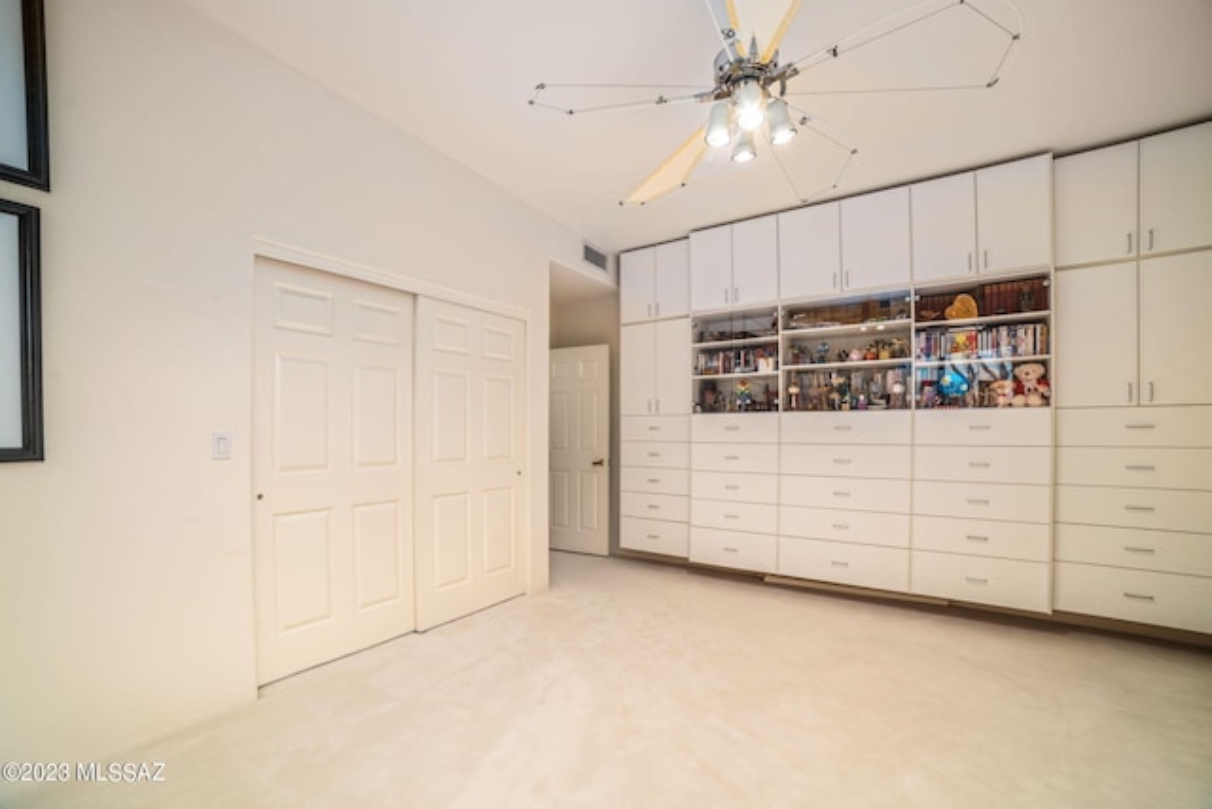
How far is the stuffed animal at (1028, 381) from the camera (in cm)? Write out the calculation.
Edge pixels: (1030, 361), (1030, 407)
True size ~ 28.6 cm
Size in pixels = 407 - 361 = 46 px
Focal length ~ 490 px
Distance from the camera = focal length * true size / size in pixels = 490 * 28.6 / 46 = 304.7 cm
